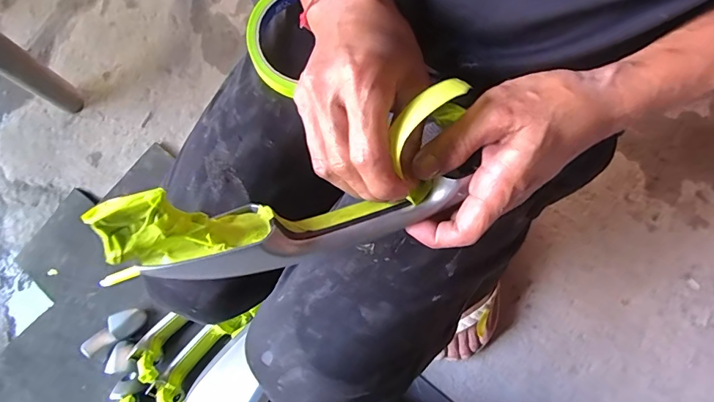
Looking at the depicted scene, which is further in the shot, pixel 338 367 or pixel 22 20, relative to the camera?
pixel 22 20

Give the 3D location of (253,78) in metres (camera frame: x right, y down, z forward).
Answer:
(-0.086, -0.102, 0.349)

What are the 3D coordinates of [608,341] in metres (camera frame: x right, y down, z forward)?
(0.396, 0.221, 0.661)

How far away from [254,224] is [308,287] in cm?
7.7

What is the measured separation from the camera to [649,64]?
24.0 centimetres

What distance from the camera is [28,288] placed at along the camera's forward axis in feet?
2.321

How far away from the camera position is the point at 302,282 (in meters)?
0.312

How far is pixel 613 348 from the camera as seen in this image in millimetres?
658

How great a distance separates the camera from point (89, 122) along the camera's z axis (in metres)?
0.745

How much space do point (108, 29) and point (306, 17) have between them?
0.685 metres

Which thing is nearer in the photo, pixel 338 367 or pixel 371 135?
pixel 371 135

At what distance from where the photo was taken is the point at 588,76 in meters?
0.242

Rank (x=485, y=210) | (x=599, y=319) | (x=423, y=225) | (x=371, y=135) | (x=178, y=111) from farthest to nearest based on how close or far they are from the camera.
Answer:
(x=178, y=111)
(x=599, y=319)
(x=423, y=225)
(x=485, y=210)
(x=371, y=135)

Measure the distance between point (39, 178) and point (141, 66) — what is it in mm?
266

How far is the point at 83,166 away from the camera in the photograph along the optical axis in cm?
73.2

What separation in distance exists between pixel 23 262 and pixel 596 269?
966 mm

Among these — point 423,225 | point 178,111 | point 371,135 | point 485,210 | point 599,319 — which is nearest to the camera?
point 371,135

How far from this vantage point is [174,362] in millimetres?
643

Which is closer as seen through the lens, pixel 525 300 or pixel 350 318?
pixel 350 318

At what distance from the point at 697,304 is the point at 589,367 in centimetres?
20.8

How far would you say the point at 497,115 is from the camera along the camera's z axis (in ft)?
0.777

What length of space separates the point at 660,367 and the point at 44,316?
0.990 meters

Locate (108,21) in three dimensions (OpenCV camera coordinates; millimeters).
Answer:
(-464, -335, 786)
